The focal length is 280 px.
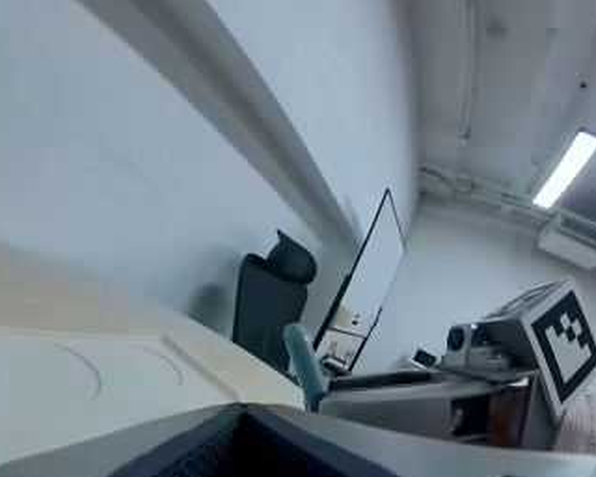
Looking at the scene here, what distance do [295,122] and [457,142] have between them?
2.612 metres

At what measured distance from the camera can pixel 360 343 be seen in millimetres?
2270

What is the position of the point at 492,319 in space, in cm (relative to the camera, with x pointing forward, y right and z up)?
(17.8, 13.7, -5.3)

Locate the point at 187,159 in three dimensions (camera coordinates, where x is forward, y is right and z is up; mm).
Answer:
(847, -350, 262)

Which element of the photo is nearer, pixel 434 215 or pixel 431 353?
pixel 431 353

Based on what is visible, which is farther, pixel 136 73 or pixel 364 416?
pixel 136 73

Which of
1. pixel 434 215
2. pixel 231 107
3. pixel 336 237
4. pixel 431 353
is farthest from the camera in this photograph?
pixel 434 215

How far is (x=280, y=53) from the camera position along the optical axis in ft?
2.785

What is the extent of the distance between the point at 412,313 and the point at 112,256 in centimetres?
368.9

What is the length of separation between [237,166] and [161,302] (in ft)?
1.949

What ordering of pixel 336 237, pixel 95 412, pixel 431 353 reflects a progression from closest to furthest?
pixel 95 412
pixel 336 237
pixel 431 353

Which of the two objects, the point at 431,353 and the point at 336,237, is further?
the point at 431,353

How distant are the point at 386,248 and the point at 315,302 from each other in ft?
2.169

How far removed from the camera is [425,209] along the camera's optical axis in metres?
4.041

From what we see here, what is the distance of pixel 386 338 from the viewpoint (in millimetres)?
3589

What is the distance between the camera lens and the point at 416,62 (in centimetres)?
226.7

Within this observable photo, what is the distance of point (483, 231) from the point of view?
146.37 inches

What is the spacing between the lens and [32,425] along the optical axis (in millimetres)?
97

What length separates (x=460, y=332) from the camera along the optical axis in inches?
7.74

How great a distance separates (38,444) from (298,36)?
1181 millimetres

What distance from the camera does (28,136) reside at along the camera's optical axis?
0.434 meters

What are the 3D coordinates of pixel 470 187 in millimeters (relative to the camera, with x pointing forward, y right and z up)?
(3431, 2210, 664)

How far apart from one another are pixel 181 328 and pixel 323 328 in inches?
39.40
